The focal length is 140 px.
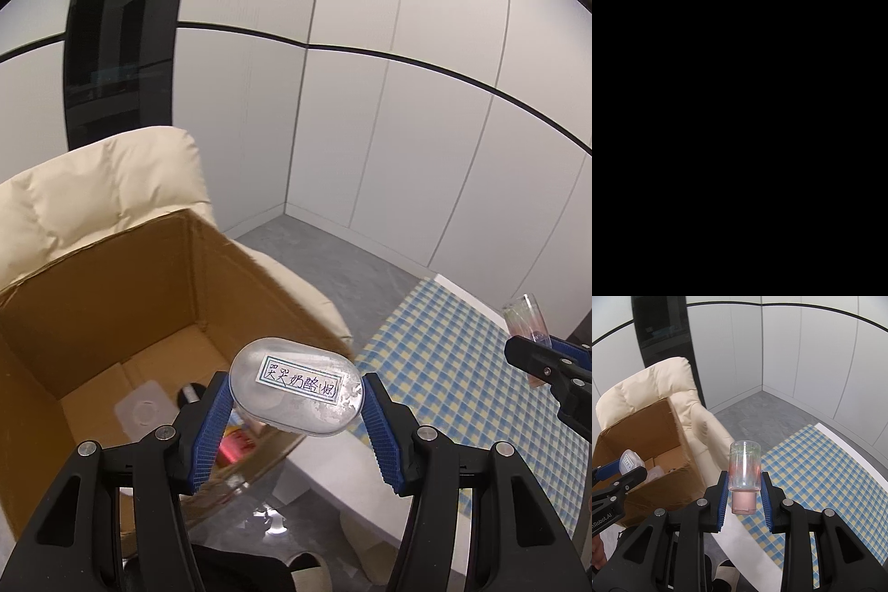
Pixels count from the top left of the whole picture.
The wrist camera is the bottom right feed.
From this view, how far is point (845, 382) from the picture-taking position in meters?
0.777

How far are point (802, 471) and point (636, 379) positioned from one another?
74.2 cm

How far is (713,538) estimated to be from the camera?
0.646 metres

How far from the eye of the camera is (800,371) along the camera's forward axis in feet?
3.463

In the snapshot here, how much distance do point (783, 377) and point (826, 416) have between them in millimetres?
567

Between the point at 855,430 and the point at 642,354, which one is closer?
the point at 642,354

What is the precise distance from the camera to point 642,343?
1.775 ft

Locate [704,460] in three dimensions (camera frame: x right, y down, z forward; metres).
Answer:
(-0.129, 0.058, 0.491)

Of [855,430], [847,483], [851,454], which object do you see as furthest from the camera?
[855,430]

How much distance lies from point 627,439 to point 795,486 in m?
0.556

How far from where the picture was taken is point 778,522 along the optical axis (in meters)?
0.065

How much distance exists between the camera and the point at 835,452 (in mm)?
406

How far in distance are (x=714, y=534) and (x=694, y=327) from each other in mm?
1144

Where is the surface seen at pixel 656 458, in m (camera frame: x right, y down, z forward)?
(-0.329, 0.061, 0.482)

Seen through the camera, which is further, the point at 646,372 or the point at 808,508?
the point at 646,372

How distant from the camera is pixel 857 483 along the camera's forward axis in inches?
12.51

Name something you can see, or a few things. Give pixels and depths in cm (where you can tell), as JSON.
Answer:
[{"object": "blue-and-yellow checked cloth", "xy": [822, 478], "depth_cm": 35.4}, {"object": "clear bottle", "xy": [745, 468]}, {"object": "grey floor", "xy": [765, 414], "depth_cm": 127.7}, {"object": "white table", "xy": [756, 544], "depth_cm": 26.2}]

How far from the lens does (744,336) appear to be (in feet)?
3.241
